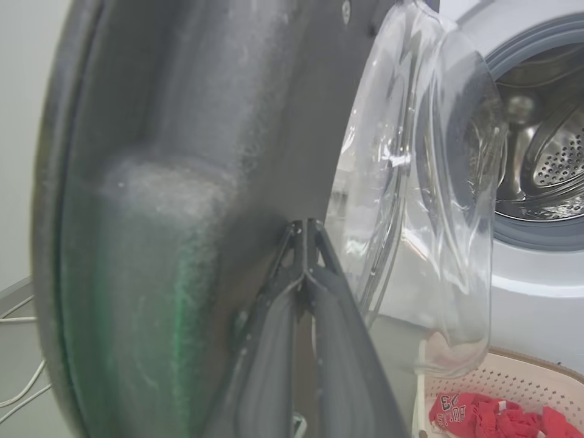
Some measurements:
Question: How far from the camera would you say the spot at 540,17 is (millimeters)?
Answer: 348 mm

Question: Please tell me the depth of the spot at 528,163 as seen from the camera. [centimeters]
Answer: 46.2 cm

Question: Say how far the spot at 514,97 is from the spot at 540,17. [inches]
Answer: 4.3 in

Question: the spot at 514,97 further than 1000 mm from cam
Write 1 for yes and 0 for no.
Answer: 0

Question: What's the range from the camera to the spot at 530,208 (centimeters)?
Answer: 48.5 cm

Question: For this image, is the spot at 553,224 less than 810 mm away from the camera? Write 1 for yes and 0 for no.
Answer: 1

